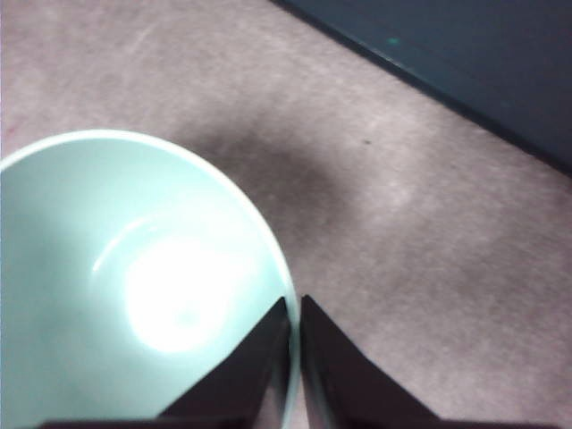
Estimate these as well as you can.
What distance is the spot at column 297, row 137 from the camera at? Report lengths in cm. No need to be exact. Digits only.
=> 17
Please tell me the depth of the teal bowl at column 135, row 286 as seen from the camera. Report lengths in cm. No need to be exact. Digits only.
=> 17
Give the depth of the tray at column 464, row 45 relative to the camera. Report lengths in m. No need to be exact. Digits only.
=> 0.16
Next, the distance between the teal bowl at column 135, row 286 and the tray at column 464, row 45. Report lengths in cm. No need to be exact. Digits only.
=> 16
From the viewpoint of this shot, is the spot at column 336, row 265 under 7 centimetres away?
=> nope
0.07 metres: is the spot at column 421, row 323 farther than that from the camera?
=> yep
